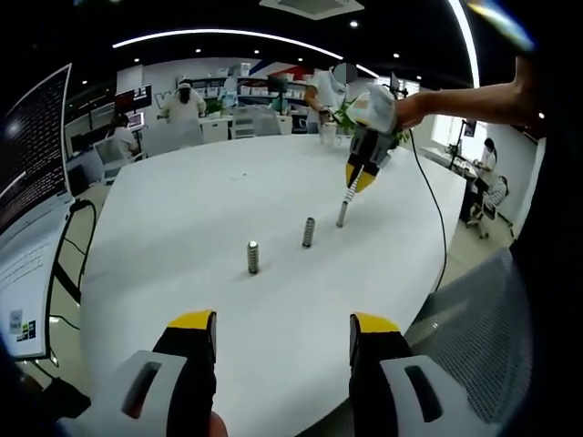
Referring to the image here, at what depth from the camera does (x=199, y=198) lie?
0.465 metres

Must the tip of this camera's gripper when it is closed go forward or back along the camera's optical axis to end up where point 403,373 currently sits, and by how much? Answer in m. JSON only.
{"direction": "back", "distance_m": 0.070}

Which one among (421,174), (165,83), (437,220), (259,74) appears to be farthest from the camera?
(259,74)

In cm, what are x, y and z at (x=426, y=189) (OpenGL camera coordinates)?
(61.9, 16.4, -68.0)

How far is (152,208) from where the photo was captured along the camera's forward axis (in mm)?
419

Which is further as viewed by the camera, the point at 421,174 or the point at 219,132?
the point at 219,132

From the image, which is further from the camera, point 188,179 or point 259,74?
point 259,74

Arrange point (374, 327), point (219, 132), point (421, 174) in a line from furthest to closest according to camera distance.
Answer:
1. point (219, 132)
2. point (421, 174)
3. point (374, 327)

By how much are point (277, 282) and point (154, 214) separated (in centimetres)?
35.3

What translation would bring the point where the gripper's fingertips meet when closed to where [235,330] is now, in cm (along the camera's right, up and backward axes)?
(-6.8, -7.0, -9.5)

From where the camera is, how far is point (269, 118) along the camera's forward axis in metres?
2.477

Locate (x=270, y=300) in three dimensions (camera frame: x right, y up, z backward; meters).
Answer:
(-0.023, -0.101, -0.251)

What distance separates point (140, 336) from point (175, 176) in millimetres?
572

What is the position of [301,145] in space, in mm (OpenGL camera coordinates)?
(86, 467, -1032)

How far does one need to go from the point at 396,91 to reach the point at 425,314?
2.383m

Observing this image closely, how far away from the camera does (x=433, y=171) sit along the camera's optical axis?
102.5cm

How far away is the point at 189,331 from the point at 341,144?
132.5 centimetres

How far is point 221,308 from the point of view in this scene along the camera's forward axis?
0.766ft

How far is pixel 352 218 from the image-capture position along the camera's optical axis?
0.434 m

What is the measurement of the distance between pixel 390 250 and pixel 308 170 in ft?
1.406

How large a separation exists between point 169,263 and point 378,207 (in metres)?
0.516

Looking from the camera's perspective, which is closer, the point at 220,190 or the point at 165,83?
the point at 220,190

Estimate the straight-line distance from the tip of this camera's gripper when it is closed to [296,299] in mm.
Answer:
147

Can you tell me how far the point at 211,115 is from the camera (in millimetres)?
2902

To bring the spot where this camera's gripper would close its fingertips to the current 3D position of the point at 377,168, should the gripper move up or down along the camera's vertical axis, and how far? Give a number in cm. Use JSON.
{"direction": "up", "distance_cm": 16.3}

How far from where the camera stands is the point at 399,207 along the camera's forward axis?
0.509m

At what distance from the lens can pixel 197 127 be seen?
1160 millimetres
